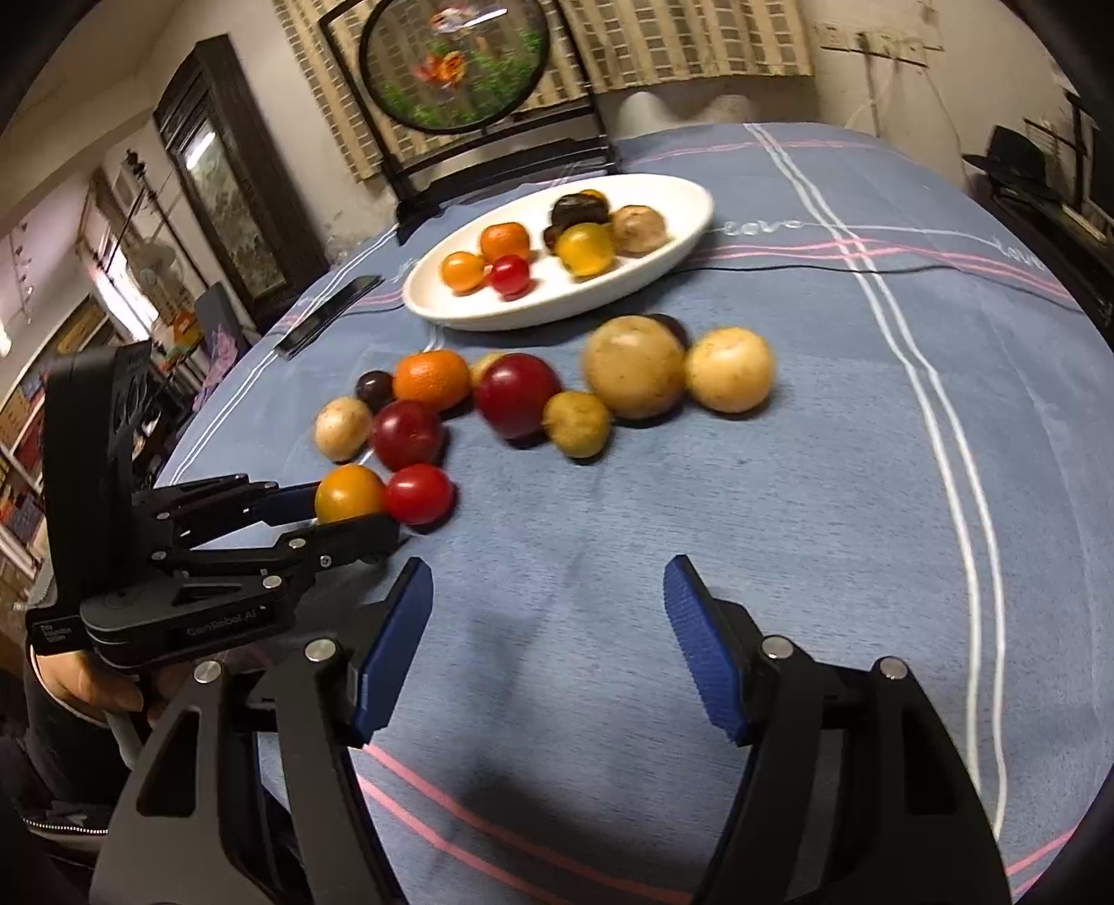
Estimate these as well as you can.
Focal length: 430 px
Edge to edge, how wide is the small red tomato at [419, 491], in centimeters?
approx. 3.1 cm
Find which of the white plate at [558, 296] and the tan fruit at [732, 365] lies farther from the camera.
the white plate
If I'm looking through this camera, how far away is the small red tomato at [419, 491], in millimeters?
approx. 179 mm
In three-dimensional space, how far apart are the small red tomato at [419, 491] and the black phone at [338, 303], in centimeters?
approx. 40.6 cm
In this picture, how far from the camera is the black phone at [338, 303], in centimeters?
approx. 46.2 cm
